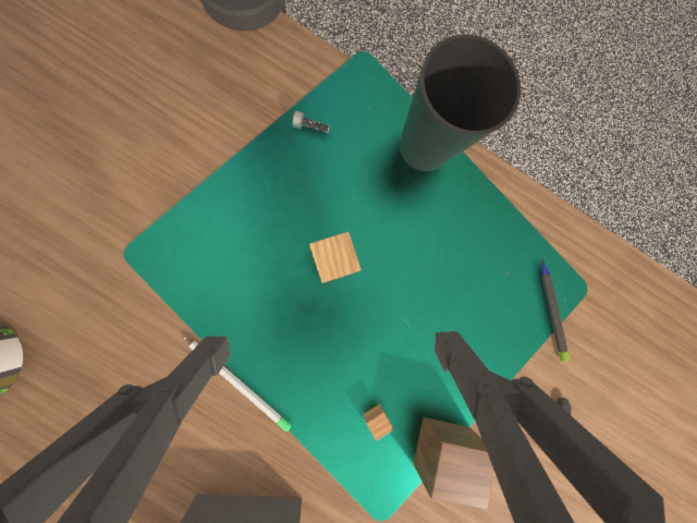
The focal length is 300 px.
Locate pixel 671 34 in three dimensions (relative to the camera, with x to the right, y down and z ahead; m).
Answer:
(1.230, -0.865, 1.132)

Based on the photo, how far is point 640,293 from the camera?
0.341 metres

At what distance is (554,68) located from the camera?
107.1 cm

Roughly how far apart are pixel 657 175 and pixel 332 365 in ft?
4.716

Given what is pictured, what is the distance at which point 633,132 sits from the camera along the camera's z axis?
1.082m

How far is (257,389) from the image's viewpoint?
291 mm

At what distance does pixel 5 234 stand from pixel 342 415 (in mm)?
366

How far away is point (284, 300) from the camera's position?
11.83 inches

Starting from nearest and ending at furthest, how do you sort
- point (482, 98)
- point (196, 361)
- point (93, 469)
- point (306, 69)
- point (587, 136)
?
point (93, 469) → point (196, 361) → point (482, 98) → point (306, 69) → point (587, 136)

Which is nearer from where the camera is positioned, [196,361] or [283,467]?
[196,361]

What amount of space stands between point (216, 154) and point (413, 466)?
376 millimetres

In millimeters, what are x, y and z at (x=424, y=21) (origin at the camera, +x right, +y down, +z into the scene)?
(264, -837, 1035)

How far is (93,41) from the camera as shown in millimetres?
303

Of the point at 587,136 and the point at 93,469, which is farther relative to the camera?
the point at 587,136

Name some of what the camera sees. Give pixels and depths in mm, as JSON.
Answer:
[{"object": "pencil", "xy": [248, 393], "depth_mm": 284}, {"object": "bolt", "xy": [308, 122], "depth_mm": 307}, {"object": "cup", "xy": [461, 97], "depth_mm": 282}, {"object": "cube", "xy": [334, 257], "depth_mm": 271}, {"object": "pen", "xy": [554, 314], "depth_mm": 319}, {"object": "block", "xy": [378, 422], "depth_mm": 281}]

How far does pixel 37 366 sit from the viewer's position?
0.275 m

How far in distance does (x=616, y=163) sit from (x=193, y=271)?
1.404 metres

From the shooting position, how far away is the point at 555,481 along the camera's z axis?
1.030ft
